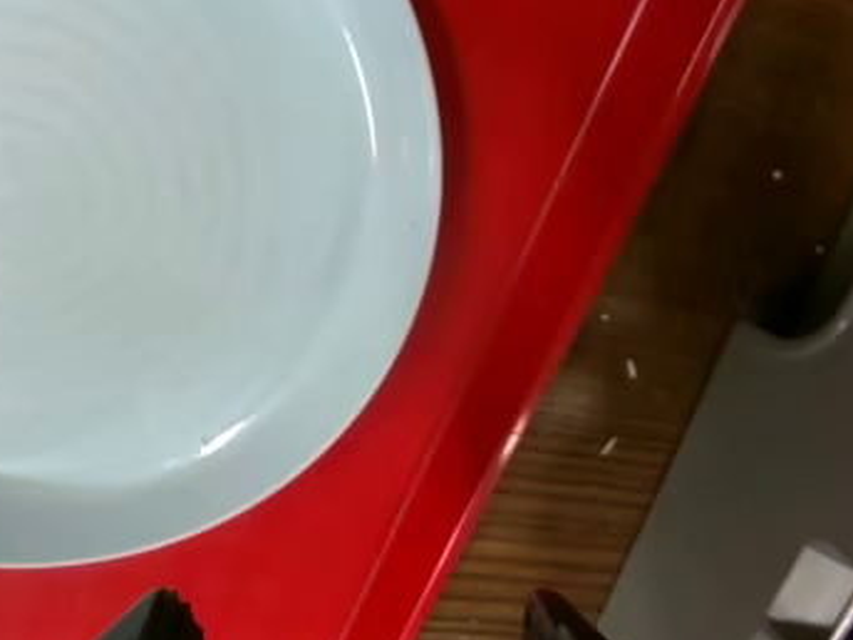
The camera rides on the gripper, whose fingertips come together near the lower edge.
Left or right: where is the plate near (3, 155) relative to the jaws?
left
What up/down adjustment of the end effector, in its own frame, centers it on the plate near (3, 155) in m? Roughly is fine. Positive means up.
+0.03
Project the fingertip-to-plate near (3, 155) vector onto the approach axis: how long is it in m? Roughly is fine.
0.11
